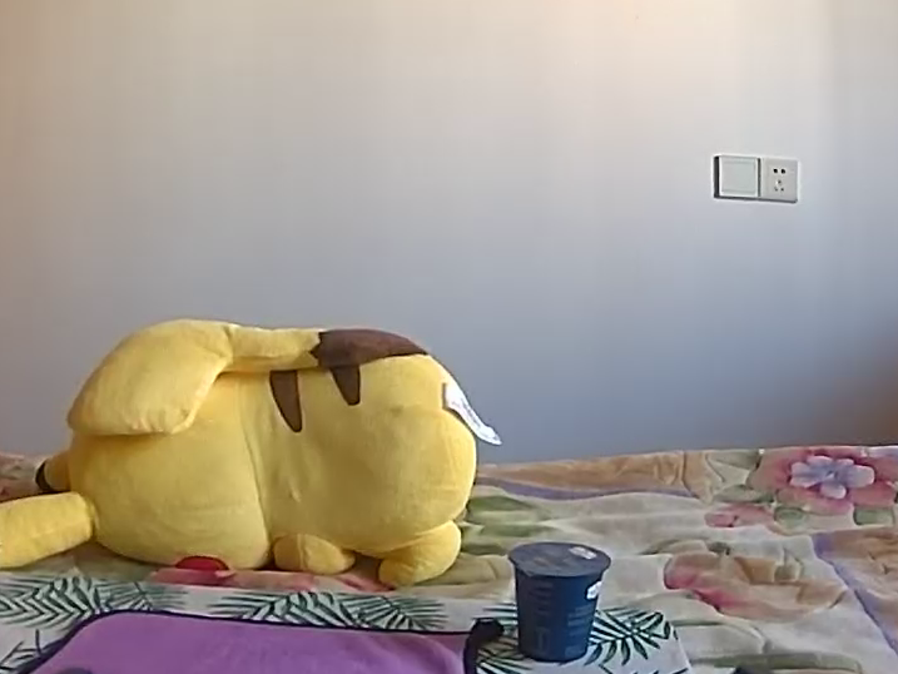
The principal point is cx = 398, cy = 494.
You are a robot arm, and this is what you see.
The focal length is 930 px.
1. Where in 3D space is the yellow plush toy, relative to the camera? Use the camera axes x right, y down, z forward and give the answer in centimetres.
(-15.4, -1.0, 81.8)
2. Identify the dark blue cup and give its position relative to the camera as x, y, z in centimetres, using the axes x right, y down, z forward.
(9.0, 7.7, 59.1)
